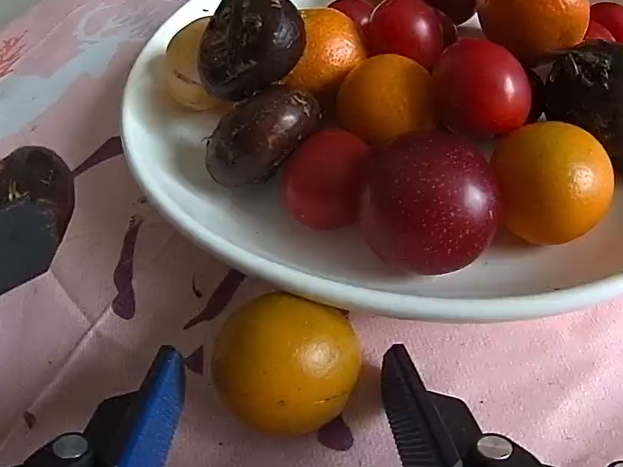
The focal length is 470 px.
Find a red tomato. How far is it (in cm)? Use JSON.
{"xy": [326, 173], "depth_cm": 13.6}
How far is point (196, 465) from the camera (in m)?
0.119
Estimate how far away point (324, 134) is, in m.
0.142
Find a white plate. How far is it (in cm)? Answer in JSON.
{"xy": [518, 281], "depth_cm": 11.9}
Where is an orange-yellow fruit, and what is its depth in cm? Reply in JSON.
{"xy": [556, 176], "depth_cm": 11.2}
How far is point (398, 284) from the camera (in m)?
0.126
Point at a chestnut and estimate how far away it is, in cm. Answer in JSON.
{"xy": [253, 41], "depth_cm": 13.7}
